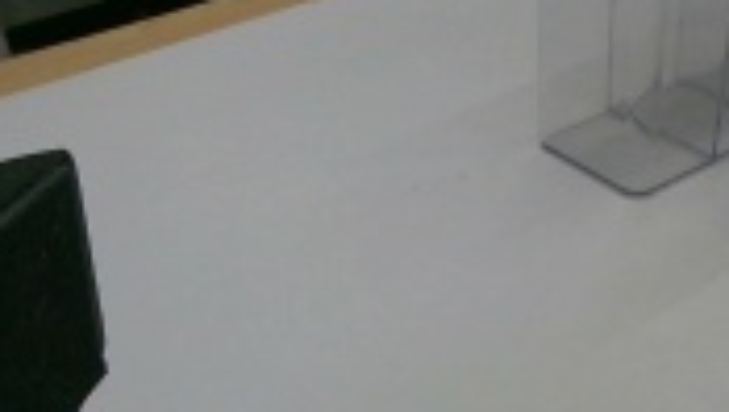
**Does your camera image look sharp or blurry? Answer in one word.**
Blurry

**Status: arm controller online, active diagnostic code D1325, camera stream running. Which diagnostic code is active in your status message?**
The active diagnostic code is D1325.

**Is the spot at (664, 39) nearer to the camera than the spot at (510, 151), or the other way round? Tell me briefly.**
The spot at (664, 39) is closer.

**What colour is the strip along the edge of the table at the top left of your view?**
Light brown, like wood

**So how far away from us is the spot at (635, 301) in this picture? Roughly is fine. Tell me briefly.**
11 inches from the camera.

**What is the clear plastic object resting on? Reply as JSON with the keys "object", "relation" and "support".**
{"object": "clear plastic object", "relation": "on", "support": "table"}

